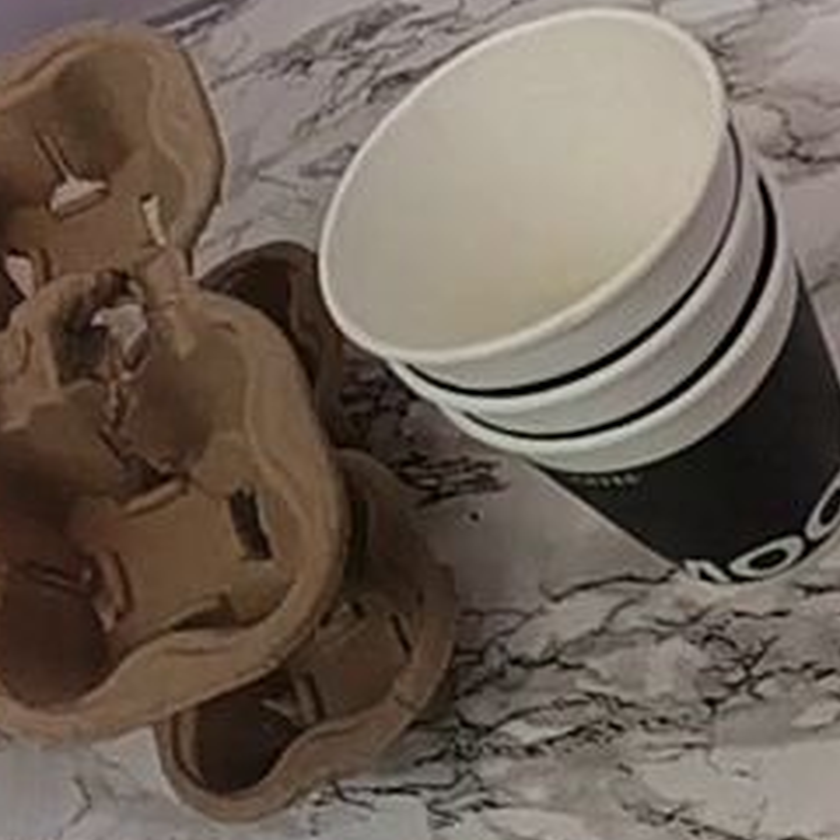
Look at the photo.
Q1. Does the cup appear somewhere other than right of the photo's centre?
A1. No.

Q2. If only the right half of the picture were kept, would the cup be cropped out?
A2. No.

